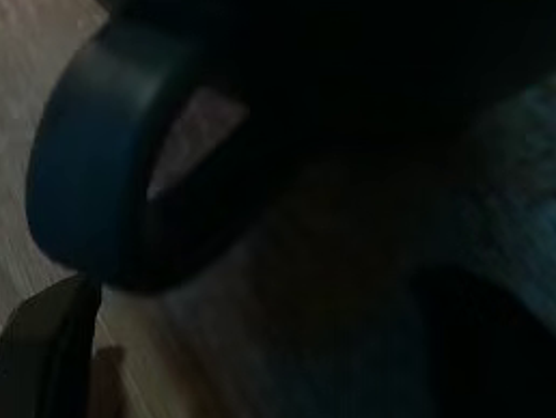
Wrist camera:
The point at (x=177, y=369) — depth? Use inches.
About 4.9 in.
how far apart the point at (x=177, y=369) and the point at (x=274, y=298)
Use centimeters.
About 1.7 cm.
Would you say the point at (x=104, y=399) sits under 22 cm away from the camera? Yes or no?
Yes.
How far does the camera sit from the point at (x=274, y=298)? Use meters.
About 0.129 m.
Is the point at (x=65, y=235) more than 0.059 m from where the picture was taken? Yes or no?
Yes.
